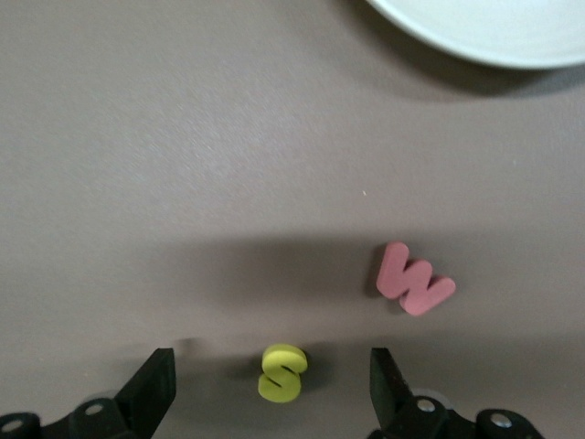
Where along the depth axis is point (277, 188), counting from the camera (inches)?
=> 6.4 inches
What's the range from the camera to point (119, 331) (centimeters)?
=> 16.2 centimeters
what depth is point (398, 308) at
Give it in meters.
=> 0.167 meters
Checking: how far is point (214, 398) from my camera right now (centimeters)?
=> 16.6 centimeters
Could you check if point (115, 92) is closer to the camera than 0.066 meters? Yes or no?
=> no
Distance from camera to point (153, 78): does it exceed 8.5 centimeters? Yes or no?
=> yes
